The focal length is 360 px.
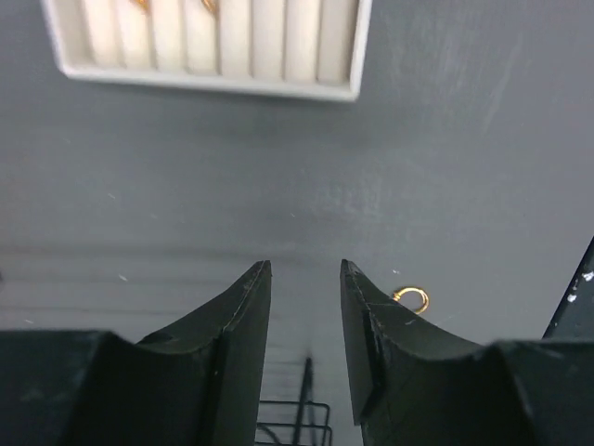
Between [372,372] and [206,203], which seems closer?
[372,372]

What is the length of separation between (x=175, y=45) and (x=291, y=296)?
161 millimetres

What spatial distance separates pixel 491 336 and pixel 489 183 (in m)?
0.11

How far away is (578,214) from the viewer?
0.20m

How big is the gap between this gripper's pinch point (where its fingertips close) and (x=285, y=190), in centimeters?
7.1

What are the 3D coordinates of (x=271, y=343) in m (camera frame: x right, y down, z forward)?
(-0.022, 0.088, 0.267)

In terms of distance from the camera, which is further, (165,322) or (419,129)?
(165,322)

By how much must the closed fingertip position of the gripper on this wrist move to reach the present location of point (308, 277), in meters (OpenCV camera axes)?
(0.003, 0.016, 0.086)

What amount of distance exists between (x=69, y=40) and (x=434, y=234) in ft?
0.68

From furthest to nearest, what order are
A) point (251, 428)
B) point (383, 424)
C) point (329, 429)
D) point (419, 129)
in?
point (329, 429) → point (419, 129) → point (251, 428) → point (383, 424)

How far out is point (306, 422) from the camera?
0.974 ft

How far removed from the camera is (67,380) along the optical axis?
3.2cm

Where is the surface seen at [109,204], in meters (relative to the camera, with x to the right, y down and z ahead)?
(-0.120, -0.012, 0.226)

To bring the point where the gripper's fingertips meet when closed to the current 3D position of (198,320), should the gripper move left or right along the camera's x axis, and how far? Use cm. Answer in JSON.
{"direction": "left", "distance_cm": 2.6}

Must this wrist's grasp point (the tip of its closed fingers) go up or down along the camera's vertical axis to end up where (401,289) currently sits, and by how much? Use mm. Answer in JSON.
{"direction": "down", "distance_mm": 23}

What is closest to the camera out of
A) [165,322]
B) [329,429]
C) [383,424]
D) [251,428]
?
[383,424]

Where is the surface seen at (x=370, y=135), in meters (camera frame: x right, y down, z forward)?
(0.036, -0.046, 0.187)

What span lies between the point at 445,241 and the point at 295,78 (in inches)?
4.92

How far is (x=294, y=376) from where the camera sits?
0.921ft

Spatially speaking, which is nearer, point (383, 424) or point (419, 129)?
point (383, 424)

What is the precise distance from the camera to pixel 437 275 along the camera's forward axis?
22.3cm

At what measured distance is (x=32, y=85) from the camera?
195mm

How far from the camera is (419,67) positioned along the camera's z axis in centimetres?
17.0

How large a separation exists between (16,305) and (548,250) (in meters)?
0.38

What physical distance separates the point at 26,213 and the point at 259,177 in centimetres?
16.2

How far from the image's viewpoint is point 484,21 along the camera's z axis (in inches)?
6.22

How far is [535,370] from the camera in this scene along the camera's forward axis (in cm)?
3.2
